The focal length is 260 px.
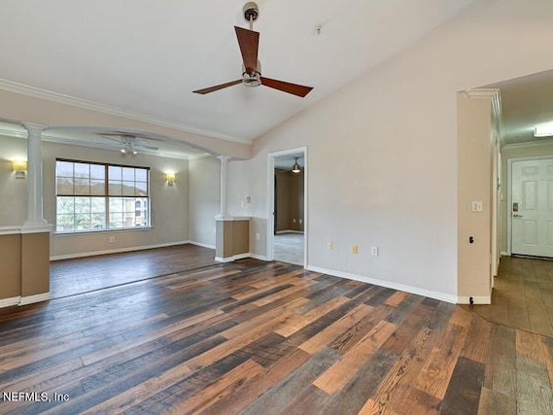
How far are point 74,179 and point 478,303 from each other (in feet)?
24.3

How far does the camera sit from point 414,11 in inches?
117

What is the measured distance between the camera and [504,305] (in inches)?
120

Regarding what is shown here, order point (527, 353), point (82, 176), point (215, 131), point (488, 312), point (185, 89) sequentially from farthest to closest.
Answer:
point (82, 176)
point (215, 131)
point (185, 89)
point (488, 312)
point (527, 353)

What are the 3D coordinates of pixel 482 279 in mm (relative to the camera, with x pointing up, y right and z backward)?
(-842, 2408, -3103)

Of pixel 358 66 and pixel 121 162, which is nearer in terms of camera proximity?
pixel 358 66

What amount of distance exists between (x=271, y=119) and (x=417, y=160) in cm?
252

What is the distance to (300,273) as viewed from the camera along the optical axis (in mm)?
4371

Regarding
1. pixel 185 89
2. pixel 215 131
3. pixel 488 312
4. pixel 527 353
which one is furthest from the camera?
pixel 215 131

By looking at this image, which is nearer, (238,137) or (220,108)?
(220,108)

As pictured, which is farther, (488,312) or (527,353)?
(488,312)

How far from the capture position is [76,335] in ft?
7.64

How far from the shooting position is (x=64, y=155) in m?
5.43

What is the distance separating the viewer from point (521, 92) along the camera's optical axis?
10.3 feet

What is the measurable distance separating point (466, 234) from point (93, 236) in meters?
6.81

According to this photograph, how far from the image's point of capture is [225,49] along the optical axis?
9.72 ft

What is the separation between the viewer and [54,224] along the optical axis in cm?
533

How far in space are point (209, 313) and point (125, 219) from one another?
476cm

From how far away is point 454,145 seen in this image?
314 cm

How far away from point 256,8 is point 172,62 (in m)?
1.14

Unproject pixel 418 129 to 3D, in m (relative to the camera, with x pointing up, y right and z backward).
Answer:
(0.99, 1.81, -3.39)

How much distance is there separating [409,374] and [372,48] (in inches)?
141

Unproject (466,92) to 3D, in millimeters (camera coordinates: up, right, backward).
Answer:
(1333, 2215, -3087)
